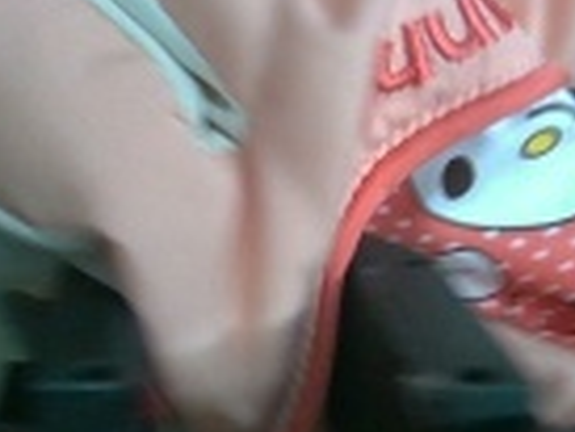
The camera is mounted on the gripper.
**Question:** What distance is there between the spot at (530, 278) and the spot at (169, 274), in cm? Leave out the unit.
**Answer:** 4.6

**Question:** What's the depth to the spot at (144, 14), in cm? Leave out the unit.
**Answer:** 9.5

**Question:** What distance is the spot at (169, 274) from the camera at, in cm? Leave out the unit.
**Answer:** 9.1

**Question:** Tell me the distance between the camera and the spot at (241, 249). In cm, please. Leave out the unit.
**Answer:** 9.4

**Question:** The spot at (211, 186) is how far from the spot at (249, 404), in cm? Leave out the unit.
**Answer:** 2.3

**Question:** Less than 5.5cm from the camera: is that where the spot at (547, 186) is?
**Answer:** no

